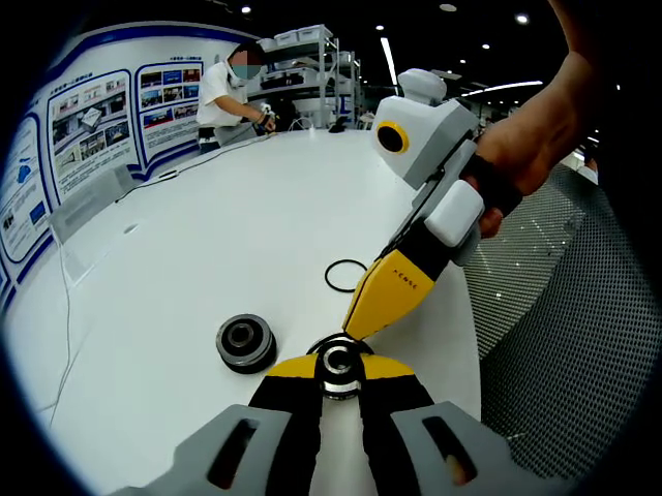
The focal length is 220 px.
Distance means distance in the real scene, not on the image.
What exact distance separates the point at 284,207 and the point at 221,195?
0.18 metres

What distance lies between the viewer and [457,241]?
0.09m

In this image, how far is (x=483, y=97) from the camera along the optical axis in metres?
3.91

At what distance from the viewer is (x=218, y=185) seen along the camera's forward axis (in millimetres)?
463

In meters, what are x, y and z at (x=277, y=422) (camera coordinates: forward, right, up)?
(0.049, -0.017, -0.050)

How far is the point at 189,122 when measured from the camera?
1.75 metres

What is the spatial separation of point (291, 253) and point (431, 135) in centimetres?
18.2

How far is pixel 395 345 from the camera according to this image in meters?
0.15

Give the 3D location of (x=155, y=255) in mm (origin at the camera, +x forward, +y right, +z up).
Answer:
(240, -264, -3)

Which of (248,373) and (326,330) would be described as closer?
(248,373)

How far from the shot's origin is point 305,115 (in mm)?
2361

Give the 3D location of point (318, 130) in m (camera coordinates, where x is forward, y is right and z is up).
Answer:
(1.393, -0.132, 0.881)

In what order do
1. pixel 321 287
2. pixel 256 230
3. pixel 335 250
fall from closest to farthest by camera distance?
pixel 321 287 < pixel 335 250 < pixel 256 230

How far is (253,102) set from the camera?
2.14 m

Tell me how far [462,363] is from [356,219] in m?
0.22

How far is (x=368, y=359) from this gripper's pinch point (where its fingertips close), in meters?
0.02

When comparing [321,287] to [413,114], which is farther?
[321,287]

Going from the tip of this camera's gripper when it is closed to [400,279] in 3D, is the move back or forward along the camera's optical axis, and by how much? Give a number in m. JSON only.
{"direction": "back", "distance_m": 0.018}

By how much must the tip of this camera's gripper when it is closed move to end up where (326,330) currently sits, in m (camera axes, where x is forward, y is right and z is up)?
(0.045, -0.011, 0.000)

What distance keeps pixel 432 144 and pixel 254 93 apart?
8.914 feet

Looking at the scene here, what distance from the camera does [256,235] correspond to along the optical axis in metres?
0.27

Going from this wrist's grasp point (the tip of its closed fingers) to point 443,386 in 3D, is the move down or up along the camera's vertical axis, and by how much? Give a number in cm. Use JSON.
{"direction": "down", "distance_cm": 3.3}

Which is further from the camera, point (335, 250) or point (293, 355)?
point (335, 250)

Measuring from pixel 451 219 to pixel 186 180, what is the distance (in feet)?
2.46

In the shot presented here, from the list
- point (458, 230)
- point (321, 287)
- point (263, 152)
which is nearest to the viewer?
point (458, 230)

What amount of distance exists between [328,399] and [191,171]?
891 millimetres

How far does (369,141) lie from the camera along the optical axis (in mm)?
936
